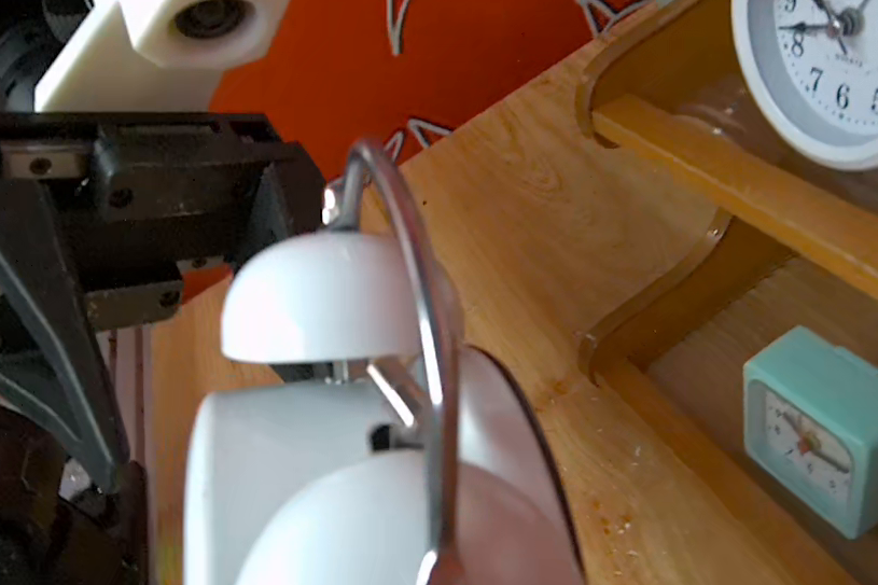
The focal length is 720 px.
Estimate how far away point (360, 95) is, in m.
0.700
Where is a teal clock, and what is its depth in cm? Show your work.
Location: (831, 423)
Edge pixels: (783, 483), (876, 368)
Apparent span = sqrt((876 - 783)^2 + (483 - 368)^2) = 148 px
Actual span ≈ 6.2 cm
Depth = focal length * actual span / apparent span = 720 * 6.2 / 148 = 30.2 cm
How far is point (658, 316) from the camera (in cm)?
40.8
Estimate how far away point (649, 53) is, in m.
0.316
